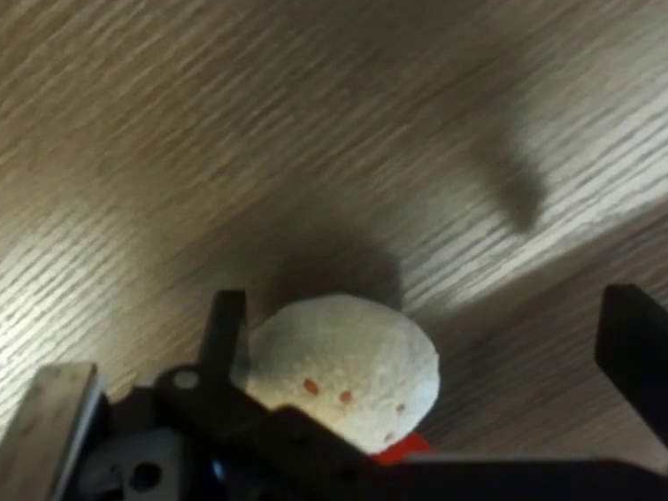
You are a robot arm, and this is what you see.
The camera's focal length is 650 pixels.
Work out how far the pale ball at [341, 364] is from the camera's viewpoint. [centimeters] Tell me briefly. Looking through the camera, the pale ball at [341, 364] is about 14.9 centimeters away.
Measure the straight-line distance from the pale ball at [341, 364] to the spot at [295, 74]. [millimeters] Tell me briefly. Going straight from the pale ball at [341, 364] to the spot at [295, 74] covers 66 millimeters.
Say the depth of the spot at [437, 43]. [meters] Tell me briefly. Relative to the camera, the spot at [437, 43] sits at a depth of 0.141 meters.
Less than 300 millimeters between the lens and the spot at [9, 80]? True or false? true
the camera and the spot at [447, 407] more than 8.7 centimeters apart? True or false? true
